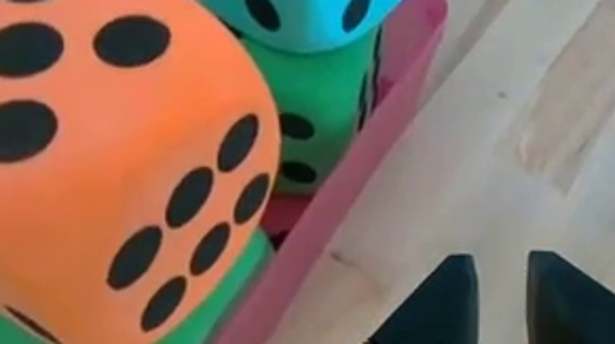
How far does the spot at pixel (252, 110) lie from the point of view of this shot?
About 18.5 cm.
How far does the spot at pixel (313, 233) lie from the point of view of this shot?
About 28.3 cm.
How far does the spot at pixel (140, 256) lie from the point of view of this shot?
About 17.3 cm.
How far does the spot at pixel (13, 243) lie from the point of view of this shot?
About 15.2 cm.
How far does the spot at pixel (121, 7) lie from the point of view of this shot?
About 17.7 cm.
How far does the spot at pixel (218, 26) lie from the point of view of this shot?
About 18.0 cm.
